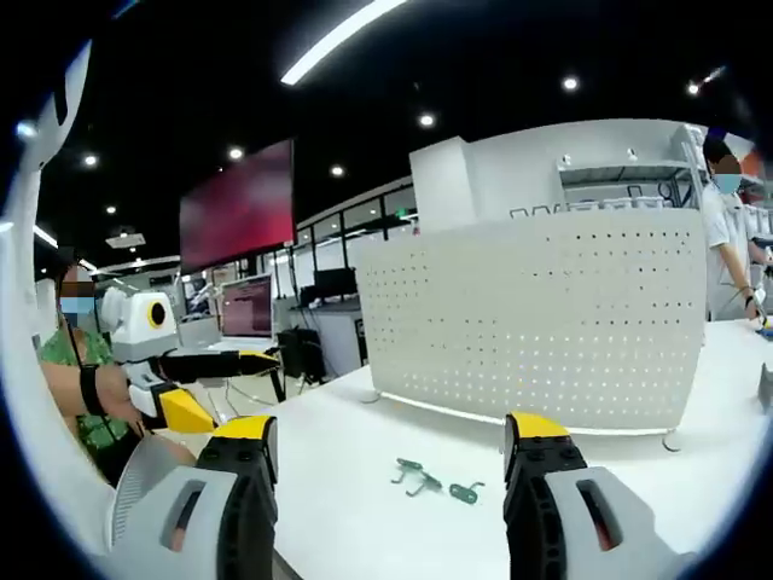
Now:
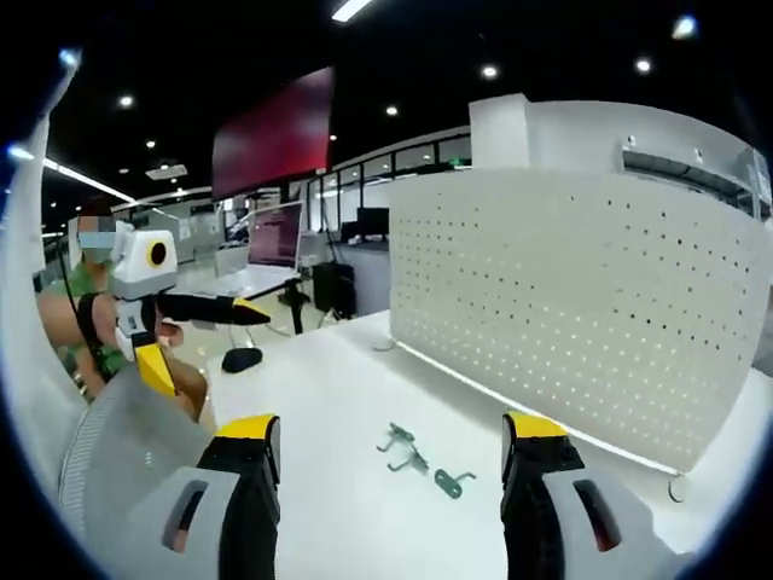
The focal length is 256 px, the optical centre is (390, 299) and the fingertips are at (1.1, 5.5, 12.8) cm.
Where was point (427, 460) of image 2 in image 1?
[439, 480]
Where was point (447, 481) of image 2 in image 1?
[462, 492]
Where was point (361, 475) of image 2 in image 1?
[383, 505]
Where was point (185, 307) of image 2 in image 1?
[191, 367]
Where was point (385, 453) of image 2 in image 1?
[400, 484]
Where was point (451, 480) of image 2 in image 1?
[465, 490]
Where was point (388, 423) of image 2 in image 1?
[395, 460]
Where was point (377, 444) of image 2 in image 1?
[391, 478]
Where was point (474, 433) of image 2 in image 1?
[473, 451]
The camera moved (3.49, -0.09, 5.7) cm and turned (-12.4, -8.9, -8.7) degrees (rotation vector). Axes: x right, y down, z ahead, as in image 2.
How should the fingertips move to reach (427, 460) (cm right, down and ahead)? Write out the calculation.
In image 1: (439, 480)
Lens distortion: too large to triangulate
Depth: about 28.3 cm
Right of the camera: about 4.8 cm
Down from the camera: about 21.0 cm
From the fingertips = (right, down, depth) - fingertips = (4.8, 21.0, 28.3) - (1.1, 5.5, 12.8) = (3.7, 15.5, 15.5) cm
Between the fingers? no
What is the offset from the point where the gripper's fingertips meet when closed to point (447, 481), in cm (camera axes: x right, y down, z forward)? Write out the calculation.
In image 1: (462, 492)
Lens distortion: too large to triangulate
Depth: about 23.5 cm
Right of the camera: about 6.5 cm
Down from the camera: about 21.0 cm
From the fingertips = (right, down, depth) - fingertips = (6.5, 21.0, 23.5) - (1.1, 5.5, 12.8) = (5.4, 15.5, 10.7) cm
Between the fingers? no
